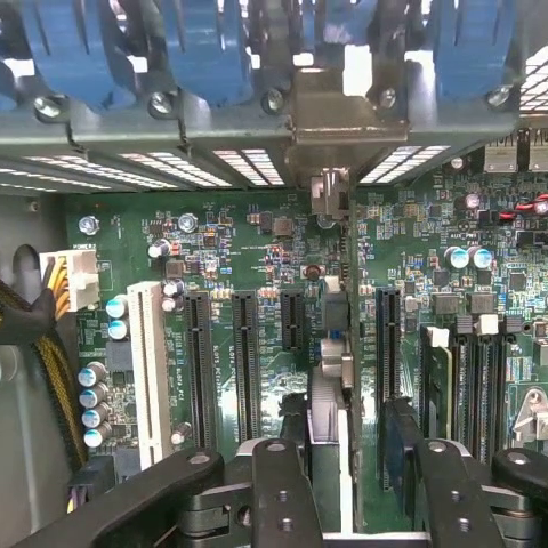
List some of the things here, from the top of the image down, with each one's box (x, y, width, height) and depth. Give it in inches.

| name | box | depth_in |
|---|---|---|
| blue plastic part | [22, 0, 114, 112] | 2.6 |
| blue plastic part | [160, 0, 92, 108] | 2.7 |
| blue plastic part | [428, 0, 88, 100] | 2.6 |
| white slot connector | [40, 249, 59, 63] | 7.0 |
| white slot connector | [127, 282, 45, 187] | 7.1 |
| black memory slot | [376, 288, 25, 201] | 7.3 |
| black memory slot | [280, 290, 25, 60] | 7.5 |
| black memory slot | [232, 291, 29, 152] | 7.4 |
| black memory slot | [184, 292, 33, 157] | 7.5 |
| silver cylindrical capacitor | [105, 295, 23, 24] | 7.3 |
| silver cylindrical capacitor | [78, 361, 29, 27] | 7.5 |
| silver cylindrical capacitor | [79, 382, 29, 27] | 7.5 |
| silver cylindrical capacitor | [81, 402, 30, 26] | 7.5 |
| silver cylindrical capacitor | [83, 422, 29, 27] | 7.6 |

